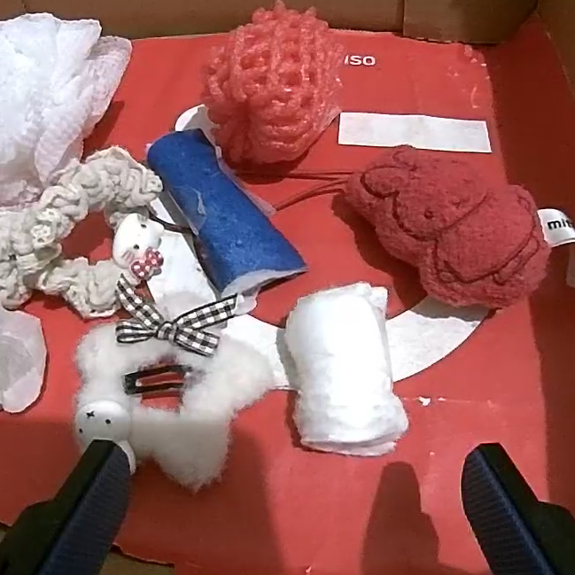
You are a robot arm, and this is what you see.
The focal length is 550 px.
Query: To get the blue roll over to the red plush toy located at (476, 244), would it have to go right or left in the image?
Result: Right.
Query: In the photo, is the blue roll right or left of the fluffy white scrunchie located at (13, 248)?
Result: Right.
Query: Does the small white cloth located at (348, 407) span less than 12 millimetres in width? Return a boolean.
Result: False
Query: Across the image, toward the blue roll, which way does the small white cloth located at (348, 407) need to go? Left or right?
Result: Left.
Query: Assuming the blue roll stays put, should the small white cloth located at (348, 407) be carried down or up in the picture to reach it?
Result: Up.
